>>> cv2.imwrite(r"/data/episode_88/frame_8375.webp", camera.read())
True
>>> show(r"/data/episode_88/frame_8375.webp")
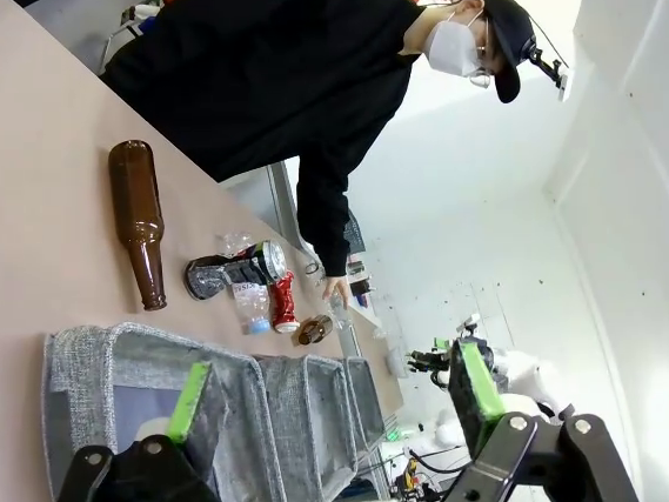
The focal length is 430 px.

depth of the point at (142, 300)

419 mm.

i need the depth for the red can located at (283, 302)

836 mm.

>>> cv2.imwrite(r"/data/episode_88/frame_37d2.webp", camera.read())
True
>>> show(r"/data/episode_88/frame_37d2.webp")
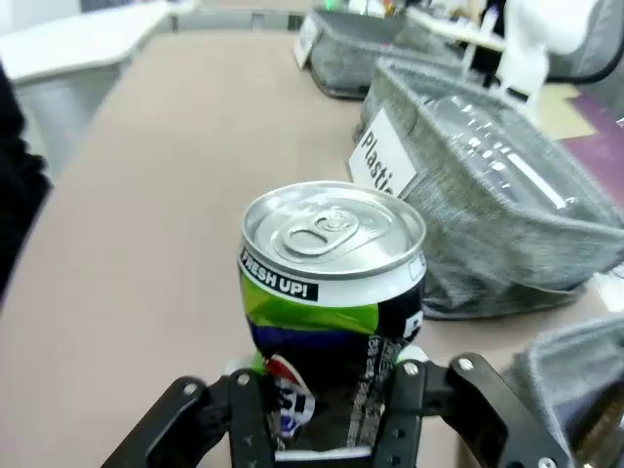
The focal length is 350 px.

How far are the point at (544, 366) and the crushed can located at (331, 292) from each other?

241 mm.

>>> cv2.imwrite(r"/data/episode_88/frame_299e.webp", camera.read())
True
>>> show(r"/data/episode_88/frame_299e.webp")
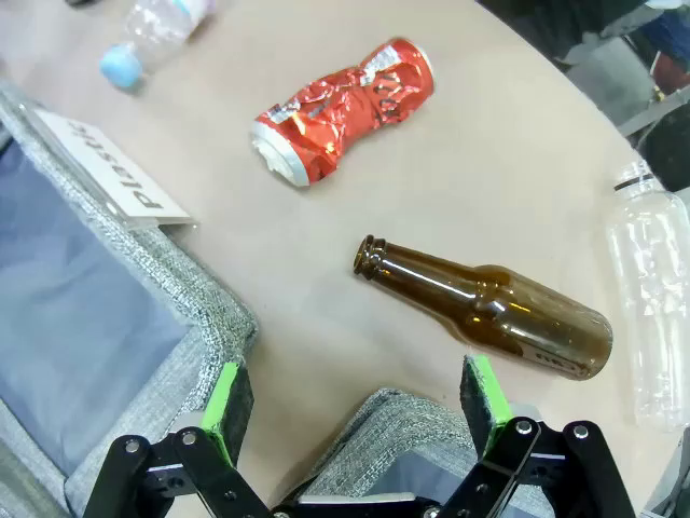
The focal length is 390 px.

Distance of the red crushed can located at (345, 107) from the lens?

231 mm.

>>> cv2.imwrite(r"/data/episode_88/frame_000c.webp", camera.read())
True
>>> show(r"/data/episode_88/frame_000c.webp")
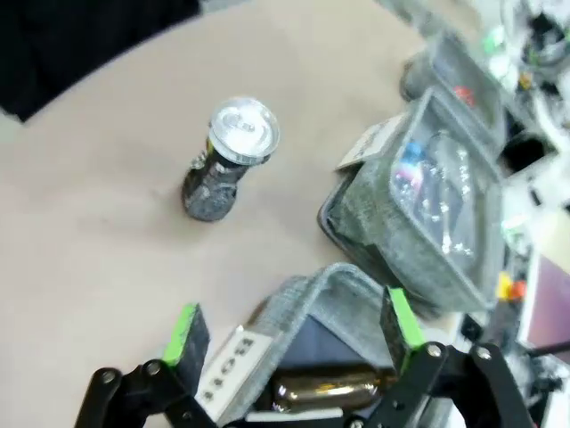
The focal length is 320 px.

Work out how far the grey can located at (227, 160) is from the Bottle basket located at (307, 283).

131 mm.

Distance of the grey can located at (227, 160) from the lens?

230 mm.

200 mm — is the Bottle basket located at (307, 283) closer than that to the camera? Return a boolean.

False

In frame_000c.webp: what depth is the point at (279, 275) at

340 mm.

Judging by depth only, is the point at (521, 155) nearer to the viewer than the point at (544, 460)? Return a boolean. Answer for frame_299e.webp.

False

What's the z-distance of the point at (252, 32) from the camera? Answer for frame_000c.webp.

478 mm.

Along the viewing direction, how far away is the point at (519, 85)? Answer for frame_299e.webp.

302 mm.

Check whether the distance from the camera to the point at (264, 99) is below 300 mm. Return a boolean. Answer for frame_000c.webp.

False

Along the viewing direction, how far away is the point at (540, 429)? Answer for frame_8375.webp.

92 mm.

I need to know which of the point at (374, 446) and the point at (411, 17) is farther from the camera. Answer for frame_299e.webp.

The point at (411, 17).

